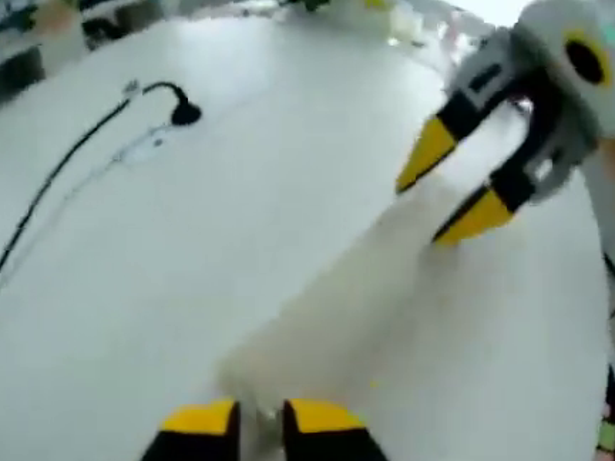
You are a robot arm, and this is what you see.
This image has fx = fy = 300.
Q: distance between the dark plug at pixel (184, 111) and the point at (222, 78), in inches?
5.3
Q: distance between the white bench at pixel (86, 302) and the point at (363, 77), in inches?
18.9
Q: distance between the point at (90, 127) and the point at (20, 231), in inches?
7.7
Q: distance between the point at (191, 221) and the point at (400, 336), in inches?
6.9
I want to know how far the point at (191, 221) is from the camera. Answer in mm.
218
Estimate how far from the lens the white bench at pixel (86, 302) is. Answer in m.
0.163
